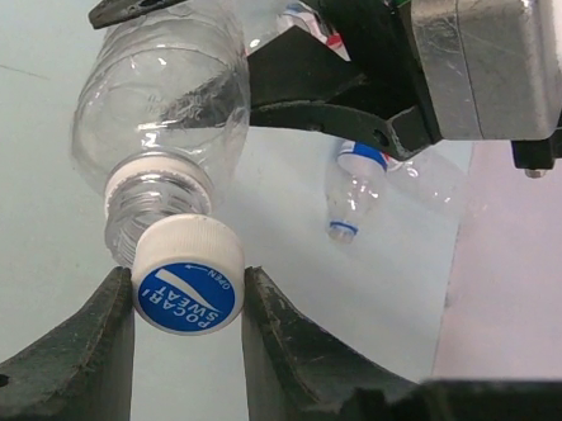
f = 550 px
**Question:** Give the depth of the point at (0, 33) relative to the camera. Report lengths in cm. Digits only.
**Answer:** 38.8

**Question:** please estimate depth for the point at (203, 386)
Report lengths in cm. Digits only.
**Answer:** 50.3

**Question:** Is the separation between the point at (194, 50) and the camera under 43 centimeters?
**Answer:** Yes

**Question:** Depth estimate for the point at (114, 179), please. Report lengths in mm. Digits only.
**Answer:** 152

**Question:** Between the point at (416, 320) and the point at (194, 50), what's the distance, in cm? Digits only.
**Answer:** 66.1

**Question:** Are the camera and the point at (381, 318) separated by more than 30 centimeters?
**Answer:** Yes

